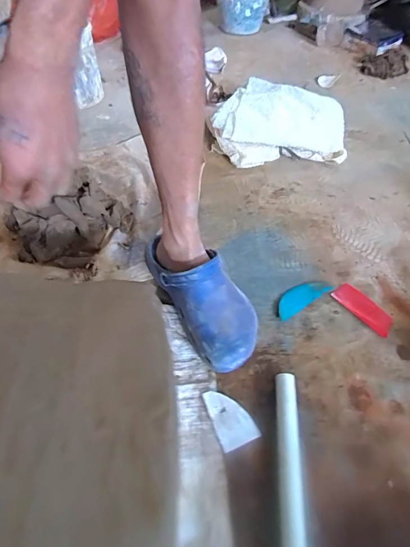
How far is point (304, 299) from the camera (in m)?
0.617
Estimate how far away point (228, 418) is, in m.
0.490
